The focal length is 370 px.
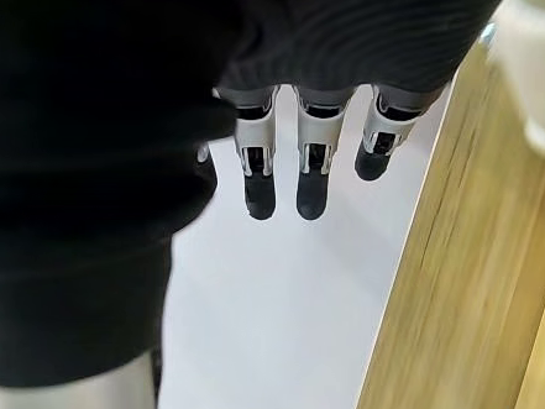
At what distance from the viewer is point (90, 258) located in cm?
4.7

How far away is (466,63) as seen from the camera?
207 mm

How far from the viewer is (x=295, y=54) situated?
0.074 m

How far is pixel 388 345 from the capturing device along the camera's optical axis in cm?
19.4

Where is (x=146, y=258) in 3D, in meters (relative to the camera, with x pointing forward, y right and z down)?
(0.052, -0.018, 0.008)

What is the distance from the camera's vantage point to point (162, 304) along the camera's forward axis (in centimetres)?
6.0

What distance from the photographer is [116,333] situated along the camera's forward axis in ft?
0.172

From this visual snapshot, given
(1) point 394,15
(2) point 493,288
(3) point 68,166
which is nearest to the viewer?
(3) point 68,166

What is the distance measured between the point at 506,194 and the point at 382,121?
99 mm

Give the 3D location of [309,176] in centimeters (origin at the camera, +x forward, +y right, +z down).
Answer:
(15.7, 1.6, -1.2)

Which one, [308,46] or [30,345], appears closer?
[30,345]

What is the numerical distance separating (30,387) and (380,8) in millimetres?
76

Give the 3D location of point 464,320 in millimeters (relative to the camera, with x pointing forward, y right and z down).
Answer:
(183, 98, 60)

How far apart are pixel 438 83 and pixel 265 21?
0.174 feet

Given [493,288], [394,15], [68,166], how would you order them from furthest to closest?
1. [493,288]
2. [394,15]
3. [68,166]

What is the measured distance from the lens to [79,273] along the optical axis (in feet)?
0.153

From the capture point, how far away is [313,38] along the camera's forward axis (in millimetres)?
69

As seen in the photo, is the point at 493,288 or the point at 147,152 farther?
the point at 493,288

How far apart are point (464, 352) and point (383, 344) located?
40mm

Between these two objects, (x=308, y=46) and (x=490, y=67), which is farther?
(x=490, y=67)

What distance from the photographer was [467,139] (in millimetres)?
198

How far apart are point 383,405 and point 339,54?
18.5 centimetres

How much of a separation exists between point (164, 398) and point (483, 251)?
0.251 m
